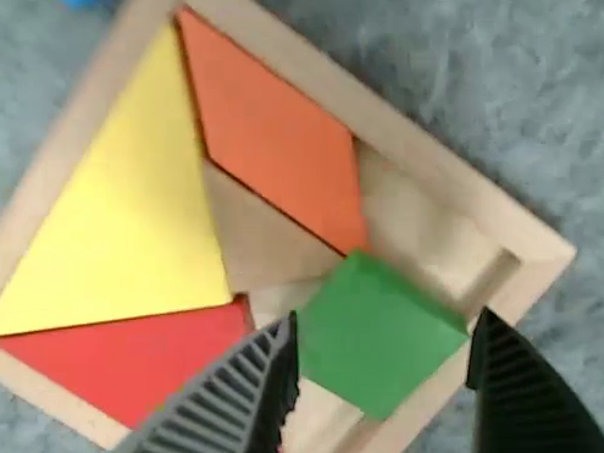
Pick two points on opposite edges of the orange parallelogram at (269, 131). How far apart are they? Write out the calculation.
Actual span ≈ 2.6 cm
Edge pixels: (235, 179), (299, 92)
Span in the image = sqrt((299 - 235)^2 + (179 - 92)^2) = 108 px
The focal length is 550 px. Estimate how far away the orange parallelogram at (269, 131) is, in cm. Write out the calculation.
Distance = focal length * actual span / span in the image = 550 * 2.6 / 108 = 13.2 cm
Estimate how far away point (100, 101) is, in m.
0.13
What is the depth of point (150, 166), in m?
0.13
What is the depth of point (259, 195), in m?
0.14
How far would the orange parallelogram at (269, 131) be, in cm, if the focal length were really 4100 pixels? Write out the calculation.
Distance = focal length * actual span / span in the image = 4100 * 2.6 / 108 = 98.7 cm
